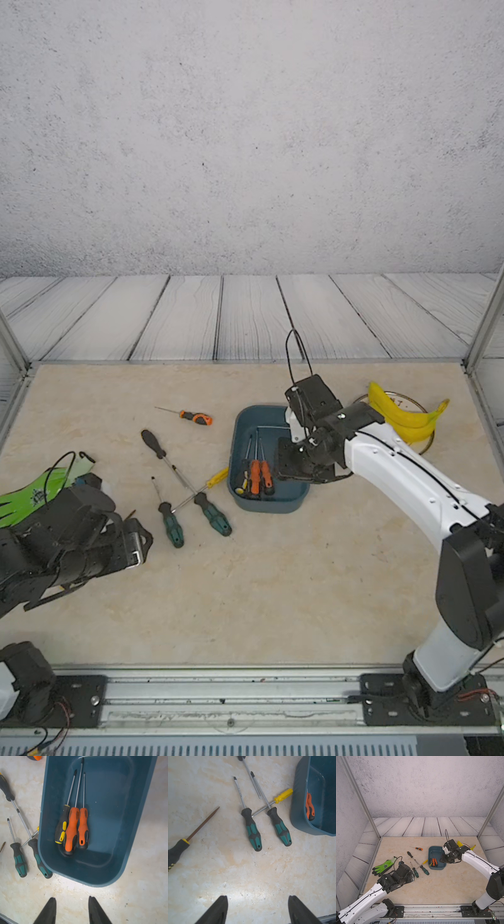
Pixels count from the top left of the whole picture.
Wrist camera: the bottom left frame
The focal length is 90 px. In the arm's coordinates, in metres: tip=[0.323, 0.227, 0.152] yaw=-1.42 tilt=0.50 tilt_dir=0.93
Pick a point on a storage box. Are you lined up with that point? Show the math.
Storage box: pixel (107, 821)
Where the gripper would land: (94, 862)
Gap right in the picture ≈ 0.025 m
Gap up in the picture ≈ 0.086 m
Picture right, in the arm's axes = (cos(yaw), sin(yaw)) = (cos(-1.42), sin(-1.42)) = (0.150, -0.989)
Picture up, in the arm's axes = (-sin(yaw), cos(yaw)) = (0.989, 0.150)
Move = gap right · picture right + gap up · picture up = 0.025 · (0.150, -0.989) + 0.086 · (0.989, 0.150) = (0.089, -0.012) m
Goal = tip + move = (0.323, 0.227) + (0.089, -0.012) = (0.412, 0.215) m
Distance to move = √(0.089² + (-0.012)²) = 0.090 m
Lined up (within 0.02 m)? 0.090 ≥ 0.02, so no
